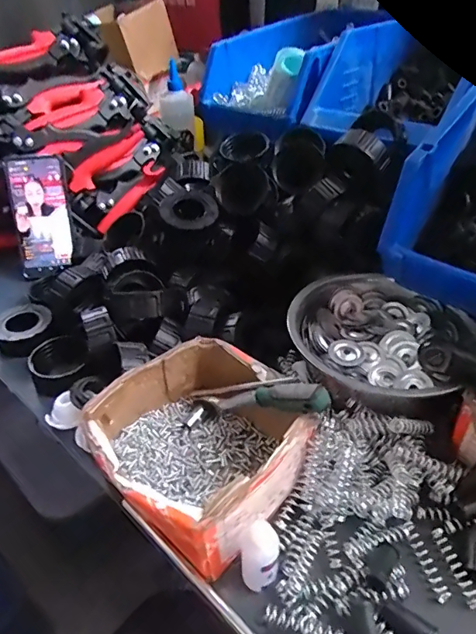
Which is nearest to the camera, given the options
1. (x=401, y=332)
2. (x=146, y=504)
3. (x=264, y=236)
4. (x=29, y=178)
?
(x=146, y=504)

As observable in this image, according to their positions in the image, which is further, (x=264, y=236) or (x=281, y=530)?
(x=264, y=236)

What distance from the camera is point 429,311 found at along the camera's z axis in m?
0.488

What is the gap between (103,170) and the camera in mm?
697

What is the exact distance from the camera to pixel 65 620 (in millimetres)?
780

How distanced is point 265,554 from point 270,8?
111.4 cm

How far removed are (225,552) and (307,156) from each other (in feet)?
1.531

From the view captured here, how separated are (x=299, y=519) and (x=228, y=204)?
35.5 centimetres

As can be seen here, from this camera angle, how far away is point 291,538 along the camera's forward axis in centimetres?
34.4

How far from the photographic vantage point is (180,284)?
535mm

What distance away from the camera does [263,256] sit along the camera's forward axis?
53.0 centimetres

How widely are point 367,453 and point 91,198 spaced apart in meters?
0.545

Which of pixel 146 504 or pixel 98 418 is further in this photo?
pixel 98 418

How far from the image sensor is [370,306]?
52.0 cm

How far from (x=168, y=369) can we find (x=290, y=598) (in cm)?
20.4

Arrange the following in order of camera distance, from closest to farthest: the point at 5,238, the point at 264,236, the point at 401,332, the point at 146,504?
the point at 146,504, the point at 401,332, the point at 264,236, the point at 5,238

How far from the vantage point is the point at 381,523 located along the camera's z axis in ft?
1.147

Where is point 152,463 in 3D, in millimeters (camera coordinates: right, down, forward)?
(-71, 122, 374)

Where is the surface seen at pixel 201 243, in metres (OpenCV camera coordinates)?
(-0.045, -0.089, 0.547)

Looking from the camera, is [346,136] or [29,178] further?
[29,178]

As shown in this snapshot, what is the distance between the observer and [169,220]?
51.4 centimetres

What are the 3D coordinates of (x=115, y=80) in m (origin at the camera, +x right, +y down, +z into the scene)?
(-0.197, -0.382, 0.724)

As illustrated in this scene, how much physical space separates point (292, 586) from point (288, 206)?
39.8cm
